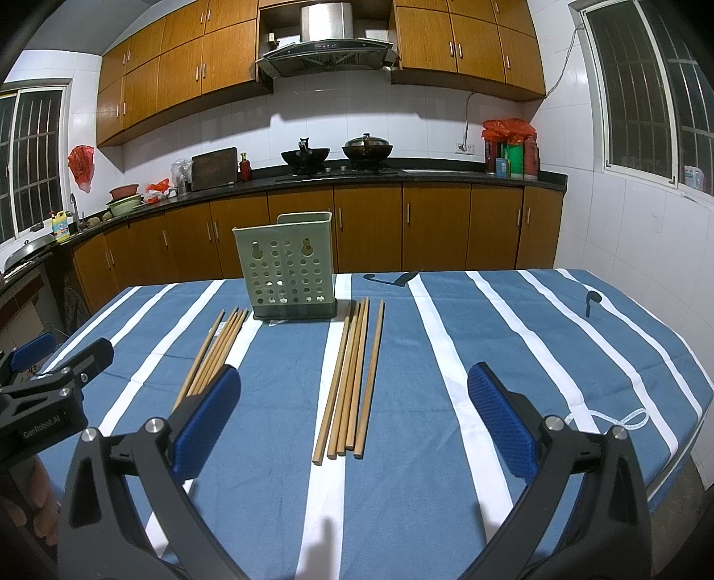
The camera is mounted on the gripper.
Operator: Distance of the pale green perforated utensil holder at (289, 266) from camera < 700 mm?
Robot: yes
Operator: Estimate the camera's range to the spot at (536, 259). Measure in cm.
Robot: 160.9
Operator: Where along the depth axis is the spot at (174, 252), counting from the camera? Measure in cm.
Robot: 155.3
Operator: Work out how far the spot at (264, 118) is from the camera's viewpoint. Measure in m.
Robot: 1.696
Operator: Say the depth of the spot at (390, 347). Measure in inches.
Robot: 13.1
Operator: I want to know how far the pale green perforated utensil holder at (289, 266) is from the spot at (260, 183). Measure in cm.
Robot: 141.2
